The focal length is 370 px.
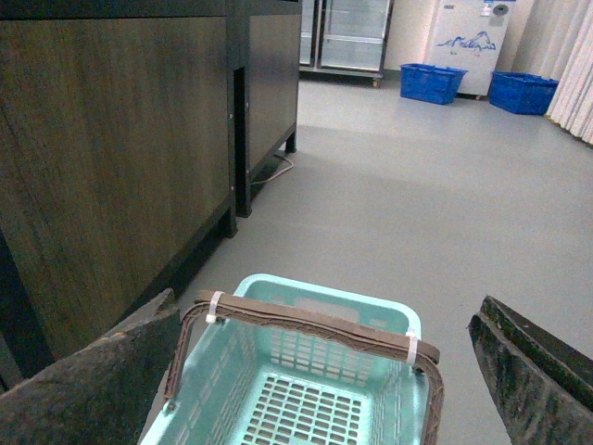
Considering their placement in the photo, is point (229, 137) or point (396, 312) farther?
point (229, 137)

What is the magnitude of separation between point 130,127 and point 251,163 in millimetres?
556

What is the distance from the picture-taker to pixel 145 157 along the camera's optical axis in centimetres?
58.6

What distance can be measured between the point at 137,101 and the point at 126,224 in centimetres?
18.5

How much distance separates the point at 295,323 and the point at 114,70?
1.318 ft

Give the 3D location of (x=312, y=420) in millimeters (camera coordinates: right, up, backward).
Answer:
(28, -317, -604)

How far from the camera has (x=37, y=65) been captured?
0.376m

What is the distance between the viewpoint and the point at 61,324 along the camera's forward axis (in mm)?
454

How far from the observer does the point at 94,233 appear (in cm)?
49.4

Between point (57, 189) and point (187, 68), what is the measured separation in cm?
36.0

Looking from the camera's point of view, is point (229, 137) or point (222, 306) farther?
point (229, 137)

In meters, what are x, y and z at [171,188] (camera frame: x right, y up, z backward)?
(-0.228, 0.071, -0.681)

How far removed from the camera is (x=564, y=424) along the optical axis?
69mm

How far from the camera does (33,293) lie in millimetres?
410

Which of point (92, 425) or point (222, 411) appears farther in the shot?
point (222, 411)

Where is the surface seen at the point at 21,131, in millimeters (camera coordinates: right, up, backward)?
(-277, 97, -370)

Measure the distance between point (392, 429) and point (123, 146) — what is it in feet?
1.742

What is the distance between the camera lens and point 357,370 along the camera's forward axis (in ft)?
2.061

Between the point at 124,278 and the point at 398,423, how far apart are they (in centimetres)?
44.1

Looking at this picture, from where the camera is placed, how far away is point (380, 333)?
36.9 cm

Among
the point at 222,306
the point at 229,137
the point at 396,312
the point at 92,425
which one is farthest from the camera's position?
the point at 229,137

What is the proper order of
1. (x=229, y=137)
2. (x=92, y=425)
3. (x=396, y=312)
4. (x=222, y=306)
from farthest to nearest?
(x=229, y=137) → (x=396, y=312) → (x=222, y=306) → (x=92, y=425)

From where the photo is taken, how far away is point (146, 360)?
83 millimetres
